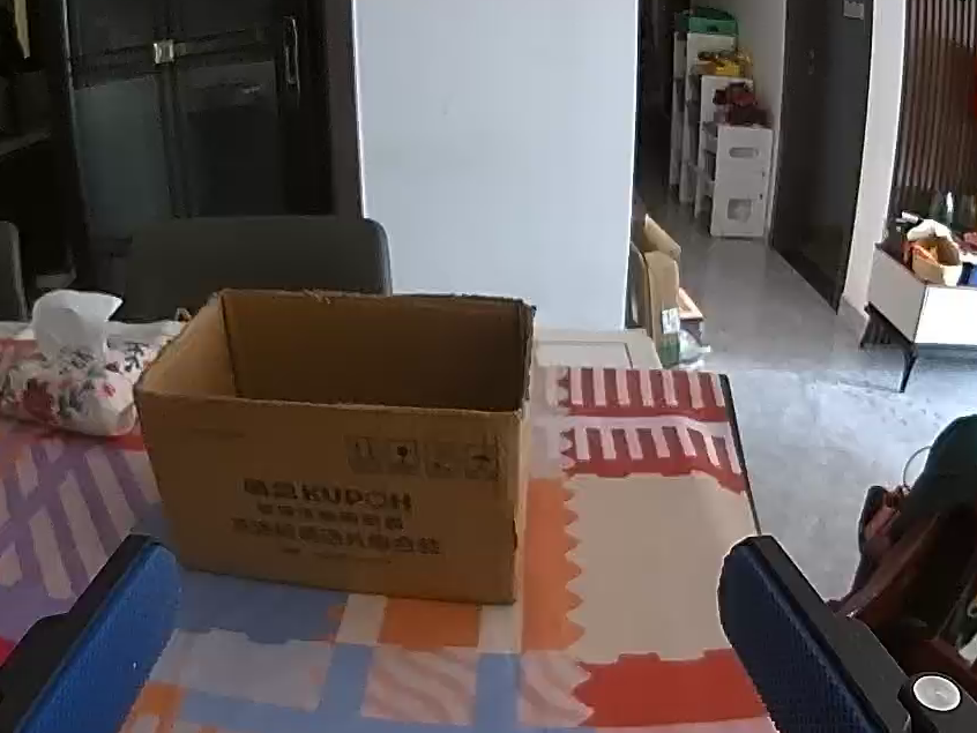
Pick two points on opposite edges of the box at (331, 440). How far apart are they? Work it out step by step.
True size: about 20.2 cm
Edge pixels: (324, 587), (339, 294)
Size in the image = sqrt((339 - 324)^2 + (587 - 294)^2) = 293 px
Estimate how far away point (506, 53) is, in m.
1.385
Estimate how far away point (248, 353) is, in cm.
52.7
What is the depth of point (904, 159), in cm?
205.9
